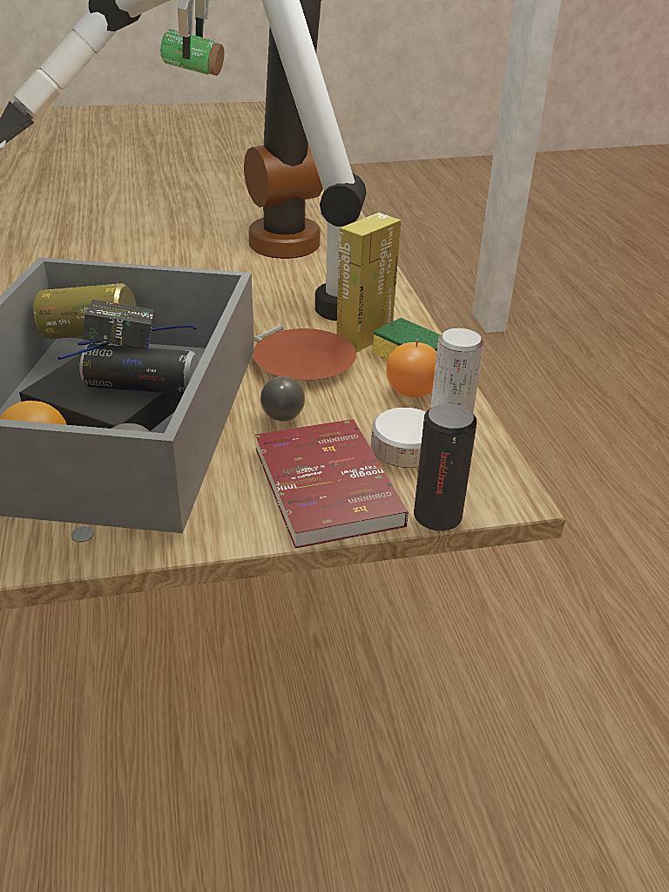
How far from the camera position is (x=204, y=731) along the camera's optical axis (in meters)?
1.406

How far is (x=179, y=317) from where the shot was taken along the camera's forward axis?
1.158 meters

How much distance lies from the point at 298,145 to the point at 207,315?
1.310ft

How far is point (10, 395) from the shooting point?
3.499ft

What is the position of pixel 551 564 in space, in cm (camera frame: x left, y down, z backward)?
(-46.7, 25.6, -176.1)

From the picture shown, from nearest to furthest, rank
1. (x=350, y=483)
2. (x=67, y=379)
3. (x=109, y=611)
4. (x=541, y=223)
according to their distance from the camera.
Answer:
(x=350, y=483)
(x=67, y=379)
(x=109, y=611)
(x=541, y=223)

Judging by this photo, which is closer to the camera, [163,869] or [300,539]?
[300,539]

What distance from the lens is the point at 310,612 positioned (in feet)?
5.354

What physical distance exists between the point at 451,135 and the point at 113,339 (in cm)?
349.8

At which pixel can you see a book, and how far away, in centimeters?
(328, 483), 90.6 centimeters

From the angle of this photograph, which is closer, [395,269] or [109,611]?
[395,269]

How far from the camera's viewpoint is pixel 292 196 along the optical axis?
4.648 feet

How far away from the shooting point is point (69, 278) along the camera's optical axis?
44.95 inches

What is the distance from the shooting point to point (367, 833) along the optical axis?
4.158 ft

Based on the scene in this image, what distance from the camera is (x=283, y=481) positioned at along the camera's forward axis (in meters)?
0.908

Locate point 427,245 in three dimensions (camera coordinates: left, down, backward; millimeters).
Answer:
(-361, -782, -3191)

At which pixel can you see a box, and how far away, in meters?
(367, 277), 1.132 meters

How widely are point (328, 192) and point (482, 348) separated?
36.8 cm

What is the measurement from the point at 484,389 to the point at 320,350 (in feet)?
4.048
